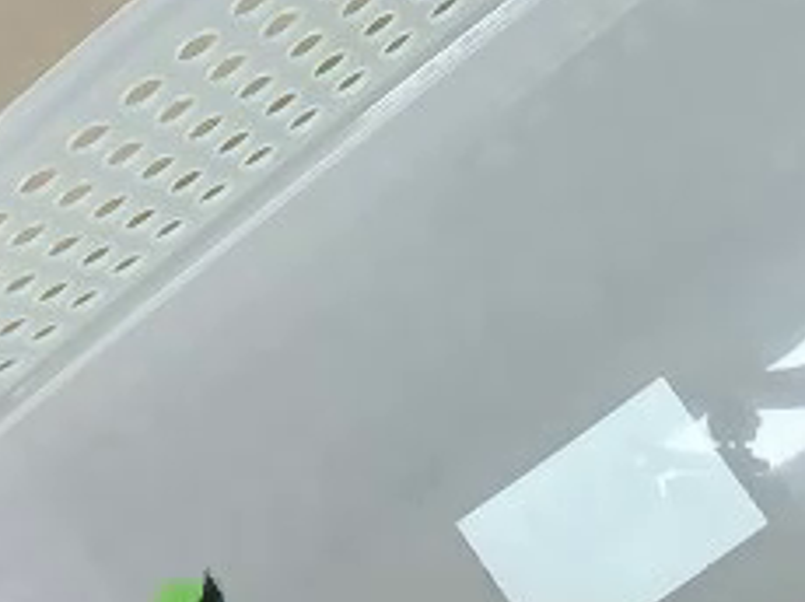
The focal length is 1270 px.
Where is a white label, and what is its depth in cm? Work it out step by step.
Position in the image: (610, 523)
Edge pixels: (504, 600), (712, 452)
Span in the image = √((712 − 504)² + (600 − 452)²) = 255 px
Physical span ≈ 5.1 cm
Distance from the camera = focal length × physical span ÷ span in the image = 1270 × 5.1 ÷ 255 = 25.4 cm
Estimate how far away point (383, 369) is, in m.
0.25
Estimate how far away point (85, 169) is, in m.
0.21
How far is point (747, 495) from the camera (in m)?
0.24
